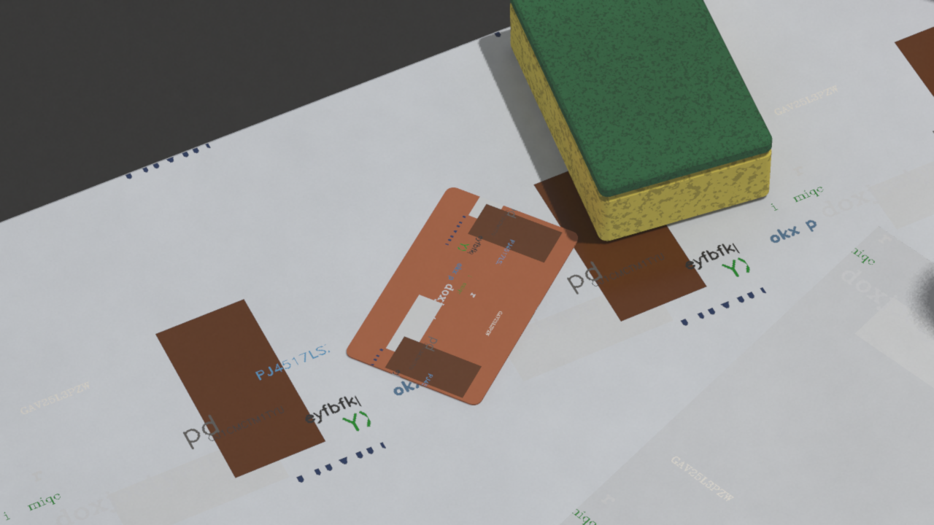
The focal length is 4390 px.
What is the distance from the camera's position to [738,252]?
1.608 m

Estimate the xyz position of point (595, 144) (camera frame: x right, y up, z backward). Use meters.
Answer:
(0.047, 0.043, -1.597)

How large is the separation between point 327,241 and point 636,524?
16.8cm

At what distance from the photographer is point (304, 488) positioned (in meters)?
1.548

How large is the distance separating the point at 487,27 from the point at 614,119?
0.915 meters

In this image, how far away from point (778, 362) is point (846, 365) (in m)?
0.025

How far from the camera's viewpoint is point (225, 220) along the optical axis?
5.317 feet

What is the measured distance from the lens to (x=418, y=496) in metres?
1.545

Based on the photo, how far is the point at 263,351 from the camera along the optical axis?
1584 millimetres

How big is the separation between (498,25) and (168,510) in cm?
100.5

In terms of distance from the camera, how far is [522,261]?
5.269 feet

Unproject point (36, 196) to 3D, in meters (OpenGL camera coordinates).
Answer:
(-0.240, 0.037, -2.445)

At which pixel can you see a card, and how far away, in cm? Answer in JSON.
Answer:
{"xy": [462, 296], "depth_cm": 159.7}

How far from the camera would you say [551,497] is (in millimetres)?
1543

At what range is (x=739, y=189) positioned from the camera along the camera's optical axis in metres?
1.612
